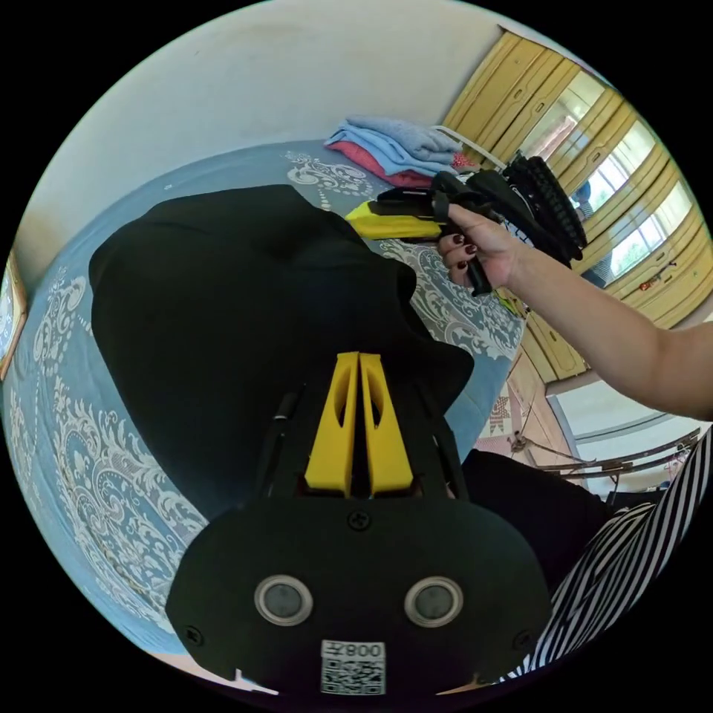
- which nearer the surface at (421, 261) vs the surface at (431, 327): surface at (431, 327)
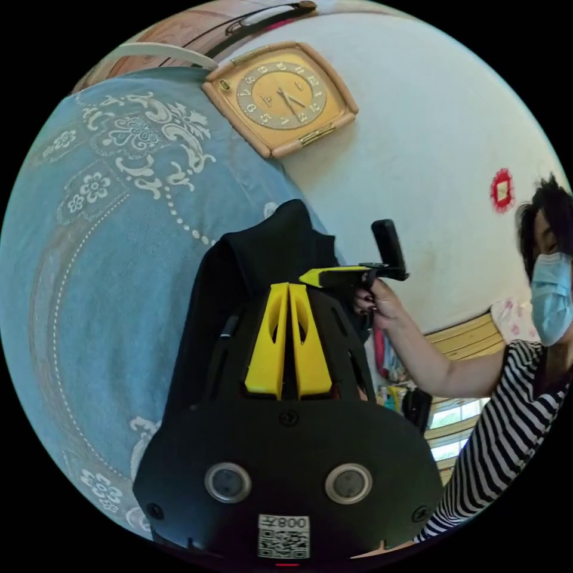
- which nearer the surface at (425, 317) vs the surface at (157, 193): surface at (157, 193)
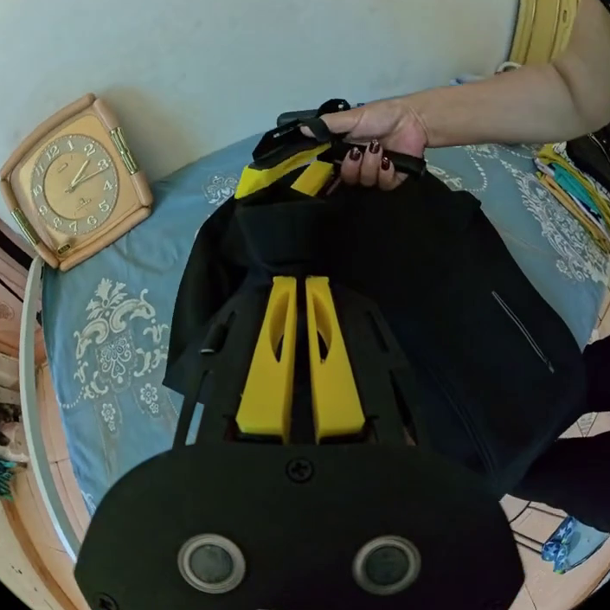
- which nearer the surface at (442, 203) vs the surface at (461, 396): surface at (461, 396)
